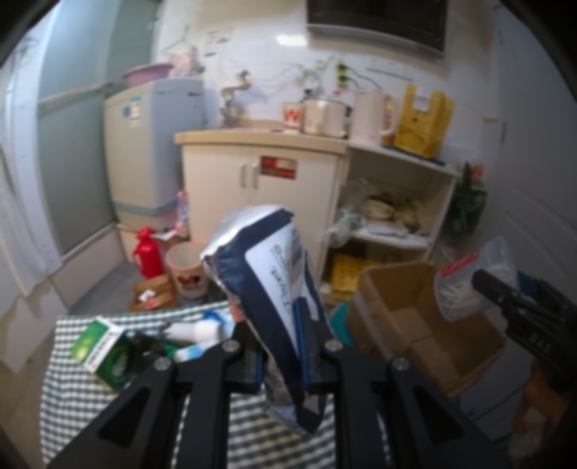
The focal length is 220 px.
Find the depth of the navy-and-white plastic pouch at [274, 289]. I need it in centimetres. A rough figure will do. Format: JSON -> {"result_cm": 8}
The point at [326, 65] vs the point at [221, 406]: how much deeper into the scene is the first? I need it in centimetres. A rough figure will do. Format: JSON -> {"result_cm": 80}
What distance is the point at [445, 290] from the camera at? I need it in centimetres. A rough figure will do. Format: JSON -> {"result_cm": 18}
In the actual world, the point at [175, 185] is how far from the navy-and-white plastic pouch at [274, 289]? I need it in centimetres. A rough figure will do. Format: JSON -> {"result_cm": 112}
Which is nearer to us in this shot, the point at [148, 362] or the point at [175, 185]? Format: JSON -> {"result": "point at [148, 362]"}
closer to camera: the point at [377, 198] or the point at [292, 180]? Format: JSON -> {"result": "point at [292, 180]"}
